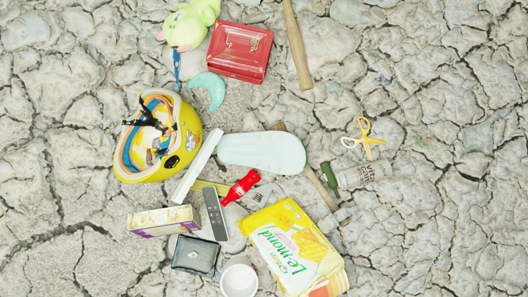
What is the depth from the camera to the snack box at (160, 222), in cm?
91.2
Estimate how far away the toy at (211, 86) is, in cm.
99.6
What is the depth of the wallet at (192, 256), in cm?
96.9
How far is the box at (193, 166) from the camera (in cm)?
91.4
